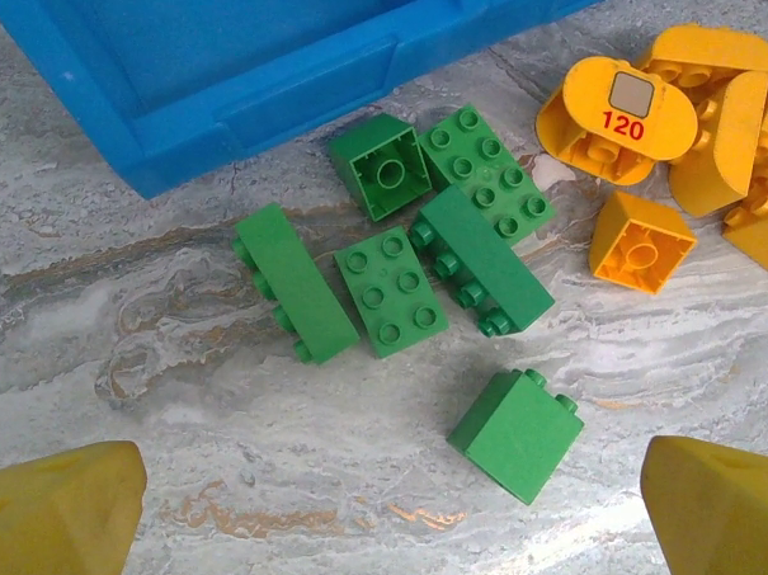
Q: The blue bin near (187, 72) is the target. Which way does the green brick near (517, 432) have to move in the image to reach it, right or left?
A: Left
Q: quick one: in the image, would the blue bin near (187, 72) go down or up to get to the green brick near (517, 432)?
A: Down
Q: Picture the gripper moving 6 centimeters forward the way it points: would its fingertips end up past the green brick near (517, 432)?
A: No
